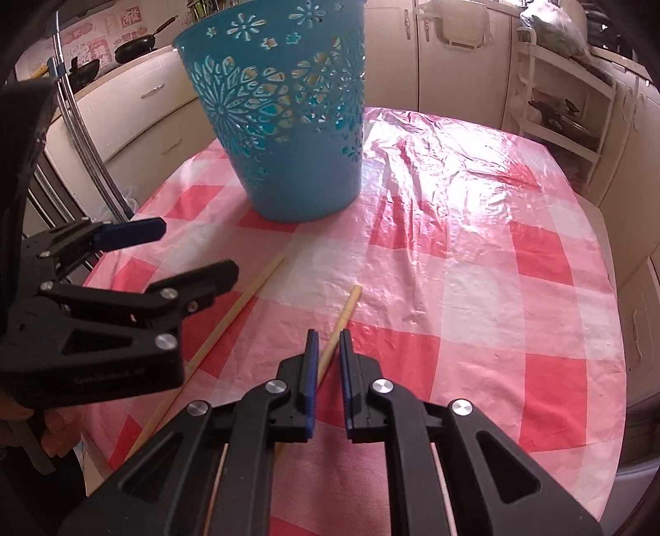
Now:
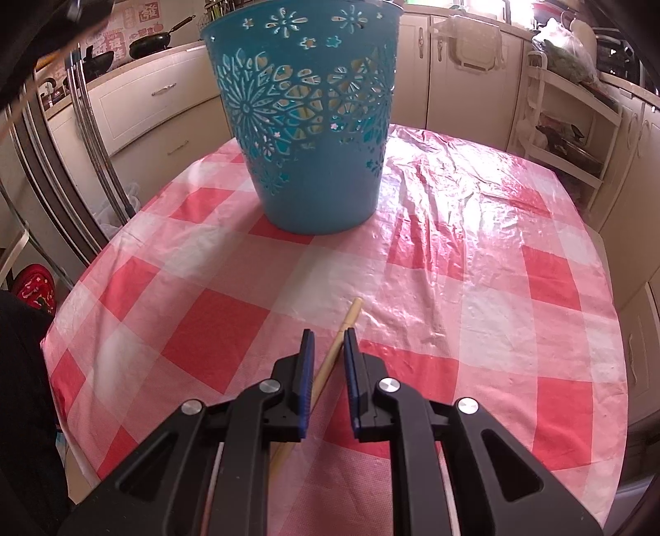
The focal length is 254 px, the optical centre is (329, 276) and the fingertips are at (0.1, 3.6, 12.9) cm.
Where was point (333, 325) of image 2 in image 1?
[317, 308]
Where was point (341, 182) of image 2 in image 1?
[319, 170]
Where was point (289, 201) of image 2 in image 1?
[272, 192]
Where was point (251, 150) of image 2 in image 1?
[231, 148]
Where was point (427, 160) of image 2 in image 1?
[412, 141]
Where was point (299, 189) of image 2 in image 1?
[279, 180]
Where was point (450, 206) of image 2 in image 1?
[434, 185]
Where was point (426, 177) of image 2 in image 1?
[410, 158]
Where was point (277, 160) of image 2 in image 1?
[255, 155]
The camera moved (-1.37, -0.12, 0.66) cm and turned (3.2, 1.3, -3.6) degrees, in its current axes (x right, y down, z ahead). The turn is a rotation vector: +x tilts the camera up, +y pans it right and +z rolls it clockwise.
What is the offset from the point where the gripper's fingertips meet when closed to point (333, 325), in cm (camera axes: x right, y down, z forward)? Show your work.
Match in image 1: (317, 308)
Lens distortion: small
With the camera's turn undone = (317, 308) rotated by (-3.2, -1.3, 3.6) degrees = (309, 322)
Parallax in x = 309 - 333 = -24 px
Pixels from centre = 309 - 329 = -20 px
Depth = (focal length * move right - pixels from centre * move ahead) / parallax = (254 * (-1.37) - (-20) * 0.66) / (-24) = (-347.98 - (-13.2)) / (-24) = -334.78 / (-24) = 13.9 cm
Right of the camera = (x - centre x) * depth / focal length = (333 - 329) * 13.9 / 254 = 0.2 cm
Down from the camera = (y - centre y) * depth / focal length = (325 - 276) * 13.9 / 254 = 2.7 cm
From the fingertips = (right, down, depth) - fingertips = (0.2, 2.7, 13.9) - (0.1, 3.6, 12.9) = (0.1, -0.9, 1.0) cm
Between the fingers? maybe
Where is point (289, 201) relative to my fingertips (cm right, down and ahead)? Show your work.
Match in image 1: (272, 192)
Lens distortion: too large to triangulate
Estimated depth: about 16.2 cm
Right of the camera: about -2.7 cm
Down from the camera: about -5.0 cm
From the fingertips = (right, down, depth) - fingertips = (-2.7, -5.0, 16.2) - (0.1, 3.6, 12.9) = (-2.8, -8.6, 3.3) cm
Between the fingers? no
